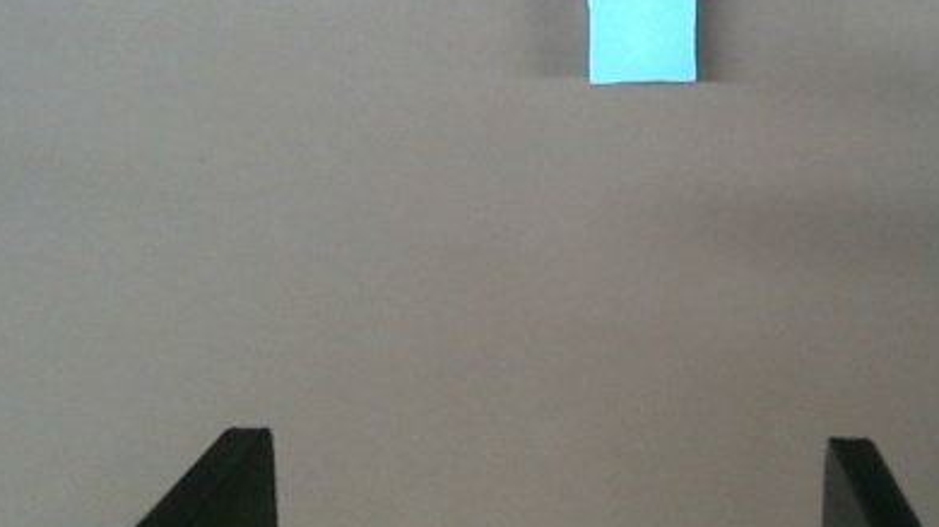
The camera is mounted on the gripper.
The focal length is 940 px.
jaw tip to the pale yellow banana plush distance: Not visible
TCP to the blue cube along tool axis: 36.6 centimetres
